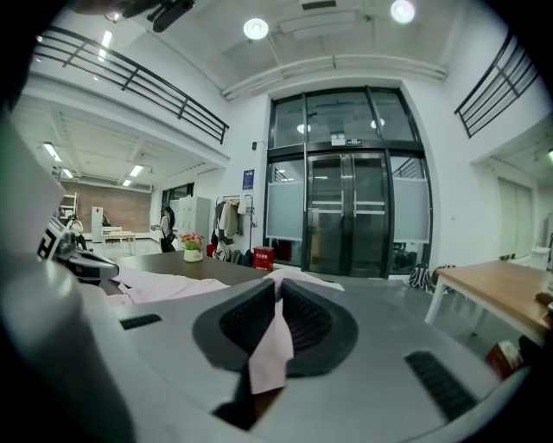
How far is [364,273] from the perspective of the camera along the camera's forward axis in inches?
82.54

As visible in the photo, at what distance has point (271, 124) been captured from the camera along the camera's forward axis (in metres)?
3.036

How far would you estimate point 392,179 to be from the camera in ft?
6.306

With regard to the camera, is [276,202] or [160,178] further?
[160,178]

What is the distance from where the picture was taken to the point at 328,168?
2434 millimetres

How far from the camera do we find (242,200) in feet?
8.305

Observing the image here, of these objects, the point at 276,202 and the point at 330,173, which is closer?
the point at 330,173

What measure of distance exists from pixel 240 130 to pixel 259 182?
5.552ft

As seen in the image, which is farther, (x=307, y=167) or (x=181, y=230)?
(x=181, y=230)

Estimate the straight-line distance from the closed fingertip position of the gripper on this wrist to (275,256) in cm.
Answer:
293.2

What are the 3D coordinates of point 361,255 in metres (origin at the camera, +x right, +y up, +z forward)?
(1.554, -0.728, 2.140)

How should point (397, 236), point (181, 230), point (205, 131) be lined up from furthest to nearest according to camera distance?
point (181, 230)
point (205, 131)
point (397, 236)

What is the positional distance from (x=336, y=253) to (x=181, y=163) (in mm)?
4689

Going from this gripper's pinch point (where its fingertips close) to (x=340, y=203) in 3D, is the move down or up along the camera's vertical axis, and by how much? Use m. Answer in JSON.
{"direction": "up", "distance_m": 0.298}

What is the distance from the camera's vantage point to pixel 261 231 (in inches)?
112.40

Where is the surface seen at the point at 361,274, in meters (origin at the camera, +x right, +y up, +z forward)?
(1.584, -1.104, 2.116)

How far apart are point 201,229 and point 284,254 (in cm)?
217.8

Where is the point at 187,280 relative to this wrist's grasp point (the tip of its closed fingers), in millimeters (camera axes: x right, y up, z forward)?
(-395, -230, 367)

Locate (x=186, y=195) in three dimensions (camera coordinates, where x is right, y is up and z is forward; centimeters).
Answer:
(-356.1, 80.0, 441.2)

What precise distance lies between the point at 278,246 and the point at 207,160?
2533 millimetres

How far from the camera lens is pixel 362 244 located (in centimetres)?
214.6

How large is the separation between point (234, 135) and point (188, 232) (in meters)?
2.829

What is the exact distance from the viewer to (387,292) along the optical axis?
1.443 metres

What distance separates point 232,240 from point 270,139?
2630mm

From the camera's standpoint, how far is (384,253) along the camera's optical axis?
1976 millimetres

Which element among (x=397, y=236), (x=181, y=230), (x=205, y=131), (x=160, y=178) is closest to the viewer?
(x=397, y=236)

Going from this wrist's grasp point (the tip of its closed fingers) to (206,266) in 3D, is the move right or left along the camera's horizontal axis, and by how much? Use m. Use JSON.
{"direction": "left", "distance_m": 0.423}
